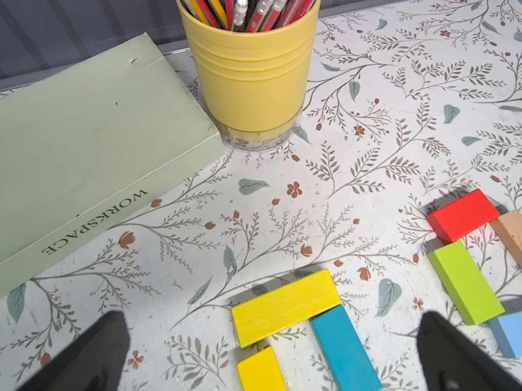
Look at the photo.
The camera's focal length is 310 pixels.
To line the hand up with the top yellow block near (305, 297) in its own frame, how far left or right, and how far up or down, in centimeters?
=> 3.0 cm right, 13.3 cm down.
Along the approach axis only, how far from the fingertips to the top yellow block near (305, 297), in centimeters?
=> Roughly 11.7 cm.
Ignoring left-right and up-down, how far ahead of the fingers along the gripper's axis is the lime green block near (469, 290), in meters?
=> Roughly 0.121 m.
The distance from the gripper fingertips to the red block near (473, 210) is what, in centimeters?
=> Roughly 28.2 cm.
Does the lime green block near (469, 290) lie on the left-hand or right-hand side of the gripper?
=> Right.
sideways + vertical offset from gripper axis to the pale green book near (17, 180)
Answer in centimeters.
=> 23.4 cm left, 6.2 cm down.
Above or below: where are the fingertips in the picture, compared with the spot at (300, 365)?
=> Above.
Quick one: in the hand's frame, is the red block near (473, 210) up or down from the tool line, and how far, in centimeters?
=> 9.5 cm down.
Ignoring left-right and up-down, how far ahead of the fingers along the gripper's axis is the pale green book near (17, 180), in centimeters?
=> Roughly 17.9 cm.
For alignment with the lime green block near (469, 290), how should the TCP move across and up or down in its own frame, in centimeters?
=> 17.1 cm right, 13.0 cm down.
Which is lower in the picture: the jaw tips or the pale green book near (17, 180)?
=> The jaw tips.
